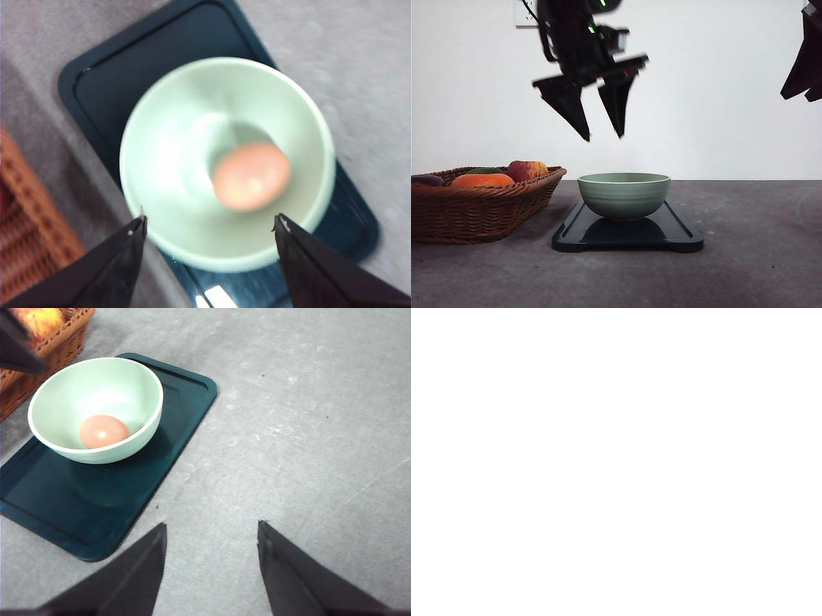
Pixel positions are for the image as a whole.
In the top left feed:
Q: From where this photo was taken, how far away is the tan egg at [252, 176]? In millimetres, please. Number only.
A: 226
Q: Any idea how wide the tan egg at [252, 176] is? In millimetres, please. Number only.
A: 64
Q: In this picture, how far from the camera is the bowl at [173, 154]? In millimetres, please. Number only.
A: 234
